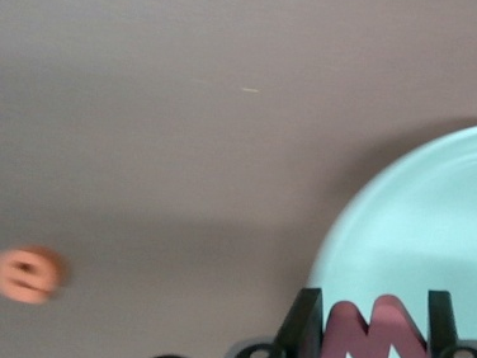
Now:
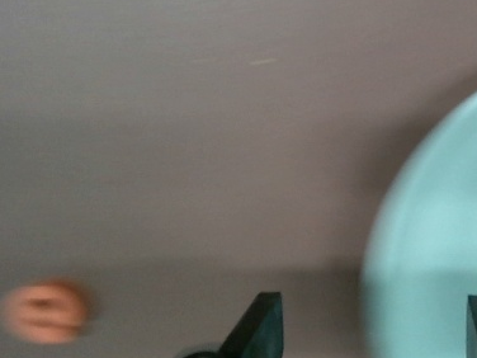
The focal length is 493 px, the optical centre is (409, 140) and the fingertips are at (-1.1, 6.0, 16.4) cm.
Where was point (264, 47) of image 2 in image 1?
[255, 77]
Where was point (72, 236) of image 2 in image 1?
[60, 212]
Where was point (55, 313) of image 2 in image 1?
[34, 277]
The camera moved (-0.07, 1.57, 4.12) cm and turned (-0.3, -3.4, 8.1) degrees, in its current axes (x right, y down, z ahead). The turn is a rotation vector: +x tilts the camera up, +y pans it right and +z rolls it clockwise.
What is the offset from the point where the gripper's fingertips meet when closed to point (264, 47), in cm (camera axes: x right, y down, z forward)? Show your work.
Same point in image 1: (255, 77)
Lens distortion: small
Without the rotation = (255, 77) rotated by (0.3, 3.4, -8.1) degrees = (279, 95)
Parallax in y = 95 - 47 = 48 px
Pixels from centre = 95 - 140 = -45 px
Depth = (focal length * move down - pixels from centre * move ahead) / parallax = (493 * 1.57 - (-45) * 4.12) / 48 = (774.01 - (-185.4)) / 48 = 959.41 / 48 = 20.0 cm
Right of the camera = (x - centre x) * depth / focal length = (264 - 409) * 20.0 / 493 = -5.9 cm
Down from the camera = (y - centre y) * depth / focal length = (47 - 140) * 20.0 / 493 = -3.8 cm
From the fingertips = (right, down, depth) - fingertips = (-5.9, -3.8, 20.0) - (-1.1, 6.0, 16.4) = (-4.8, -9.8, 3.6) cm
Is that point where the fingertips would close? no
